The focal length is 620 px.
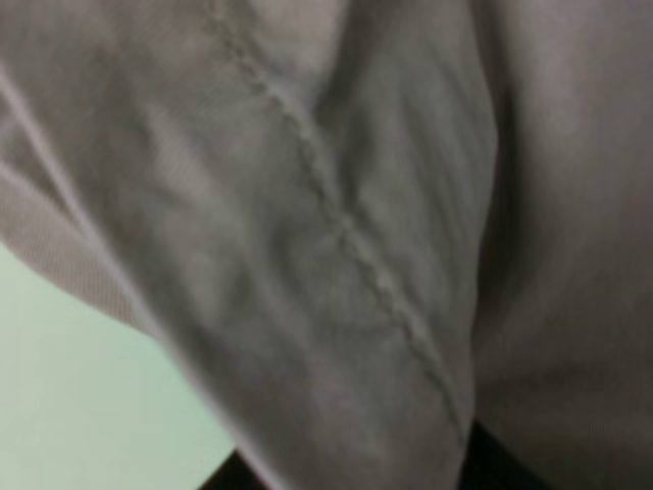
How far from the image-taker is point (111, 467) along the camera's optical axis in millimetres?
268

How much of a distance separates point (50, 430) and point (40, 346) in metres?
0.038

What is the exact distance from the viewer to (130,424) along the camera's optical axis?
0.262 meters

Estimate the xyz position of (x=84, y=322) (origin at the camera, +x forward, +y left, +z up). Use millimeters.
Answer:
(251, 97, -32)

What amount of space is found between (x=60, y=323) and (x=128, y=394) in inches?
1.57

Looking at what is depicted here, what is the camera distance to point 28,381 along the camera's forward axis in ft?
0.852

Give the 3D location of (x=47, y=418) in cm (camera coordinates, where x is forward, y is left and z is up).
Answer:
(26.4, 11.7, -7.4)

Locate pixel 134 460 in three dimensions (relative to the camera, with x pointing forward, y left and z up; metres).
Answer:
(0.267, 0.081, -0.093)

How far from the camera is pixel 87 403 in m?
0.261

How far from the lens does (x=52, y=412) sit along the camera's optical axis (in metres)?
0.263

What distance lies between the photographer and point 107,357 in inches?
10.04

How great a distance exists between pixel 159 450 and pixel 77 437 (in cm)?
3.5

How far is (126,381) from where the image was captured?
25.7cm

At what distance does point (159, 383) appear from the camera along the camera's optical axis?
10.11 inches

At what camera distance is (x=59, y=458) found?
26.9 cm
